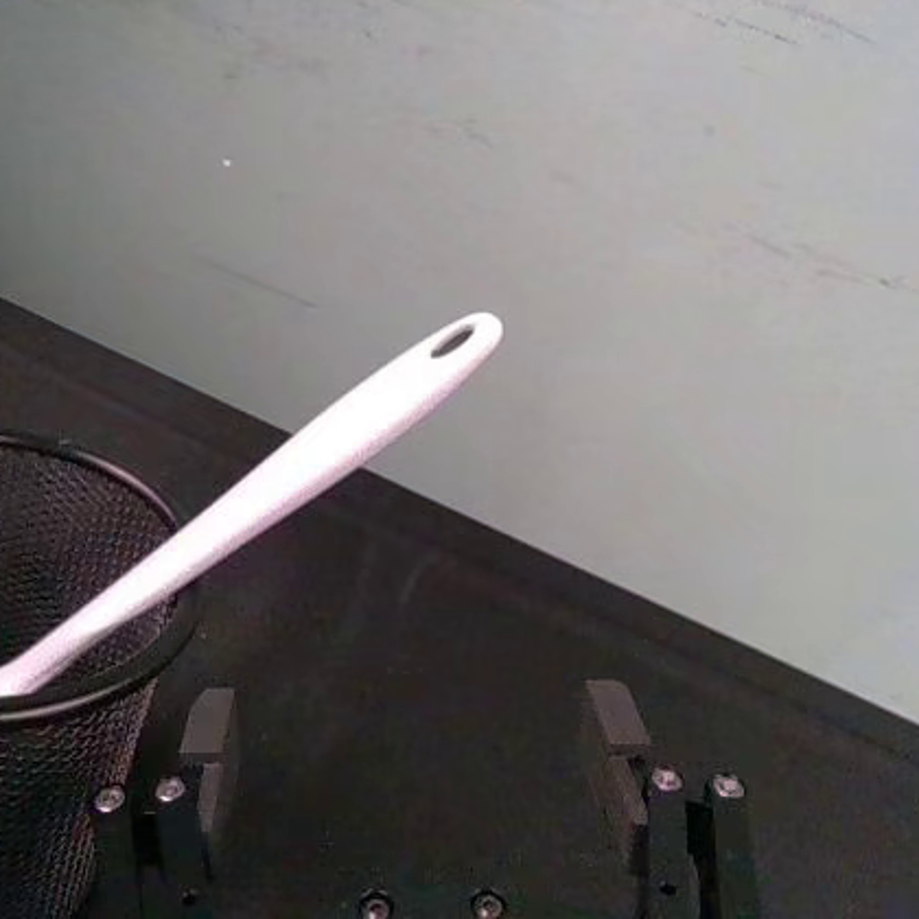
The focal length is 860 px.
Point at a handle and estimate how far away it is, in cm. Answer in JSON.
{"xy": [408, 388], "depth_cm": 17.8}
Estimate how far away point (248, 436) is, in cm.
43.0
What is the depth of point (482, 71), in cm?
64.5
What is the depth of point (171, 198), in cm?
76.3
